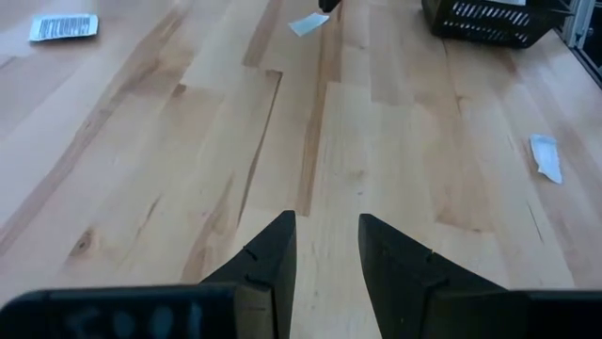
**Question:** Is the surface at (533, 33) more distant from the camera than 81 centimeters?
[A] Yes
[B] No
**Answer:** [B]

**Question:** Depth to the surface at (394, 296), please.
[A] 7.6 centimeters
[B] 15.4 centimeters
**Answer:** [A]

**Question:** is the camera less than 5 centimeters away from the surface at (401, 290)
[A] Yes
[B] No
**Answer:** [B]

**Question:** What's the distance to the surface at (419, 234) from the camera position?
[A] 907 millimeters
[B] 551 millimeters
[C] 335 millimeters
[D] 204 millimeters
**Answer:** [D]

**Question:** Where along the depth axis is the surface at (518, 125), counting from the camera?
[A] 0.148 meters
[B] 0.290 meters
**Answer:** [B]

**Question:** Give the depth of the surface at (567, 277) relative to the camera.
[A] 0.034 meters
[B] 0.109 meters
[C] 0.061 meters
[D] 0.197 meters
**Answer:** [D]

